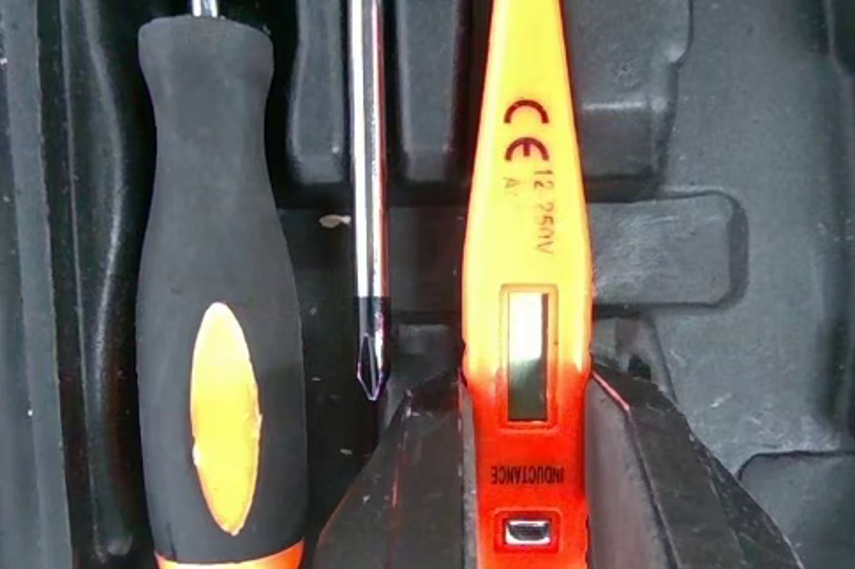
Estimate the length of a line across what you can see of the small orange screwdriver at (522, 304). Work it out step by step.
True size ≈ 1.7 cm
Endpoints: (464, 304), (591, 304)
Size in the image = 591 - 464 = 127 px
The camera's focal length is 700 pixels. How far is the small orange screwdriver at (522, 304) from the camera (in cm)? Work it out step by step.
Distance = focal length * true size / size in the image = 700 * 1.7 / 127 = 9.4 cm
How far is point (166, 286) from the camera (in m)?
0.093
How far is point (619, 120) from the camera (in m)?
0.096
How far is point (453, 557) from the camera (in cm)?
6.1
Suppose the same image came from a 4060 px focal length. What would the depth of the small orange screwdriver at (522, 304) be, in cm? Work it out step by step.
Distance = focal length * true size / size in the image = 4060 * 1.7 / 127 = 54.3 cm
